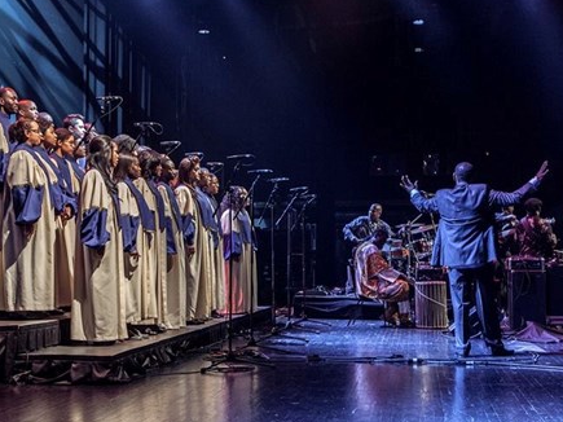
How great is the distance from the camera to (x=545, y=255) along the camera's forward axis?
417 inches

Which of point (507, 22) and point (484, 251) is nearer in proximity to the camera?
point (484, 251)

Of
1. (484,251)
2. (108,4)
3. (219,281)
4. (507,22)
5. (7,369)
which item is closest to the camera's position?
(7,369)

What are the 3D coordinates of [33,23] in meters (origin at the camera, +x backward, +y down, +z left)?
(-11.96, -2.84, 3.78)

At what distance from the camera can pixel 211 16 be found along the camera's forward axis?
54.2 ft

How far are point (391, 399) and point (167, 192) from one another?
4.13 m

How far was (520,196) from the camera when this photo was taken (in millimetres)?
7995

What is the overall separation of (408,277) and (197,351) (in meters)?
4.93

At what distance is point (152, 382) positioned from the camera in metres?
6.57

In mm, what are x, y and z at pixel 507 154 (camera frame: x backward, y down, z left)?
(-19675, -1377, -5532)

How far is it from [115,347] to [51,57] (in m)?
6.79

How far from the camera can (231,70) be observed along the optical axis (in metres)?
18.8

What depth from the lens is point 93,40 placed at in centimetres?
1296

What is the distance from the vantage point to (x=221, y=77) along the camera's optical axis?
18.5 m

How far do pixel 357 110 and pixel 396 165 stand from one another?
170 centimetres

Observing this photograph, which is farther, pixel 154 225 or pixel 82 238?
pixel 154 225

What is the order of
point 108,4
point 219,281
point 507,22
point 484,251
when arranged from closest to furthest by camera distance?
point 484,251
point 219,281
point 108,4
point 507,22

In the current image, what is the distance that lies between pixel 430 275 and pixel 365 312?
7.08 feet

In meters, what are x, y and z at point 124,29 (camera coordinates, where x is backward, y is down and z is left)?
(-13.81, -3.18, 2.74)

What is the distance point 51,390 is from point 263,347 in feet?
11.1

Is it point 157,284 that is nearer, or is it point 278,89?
point 157,284

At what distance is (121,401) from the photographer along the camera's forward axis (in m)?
5.57

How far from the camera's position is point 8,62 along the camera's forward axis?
11258mm
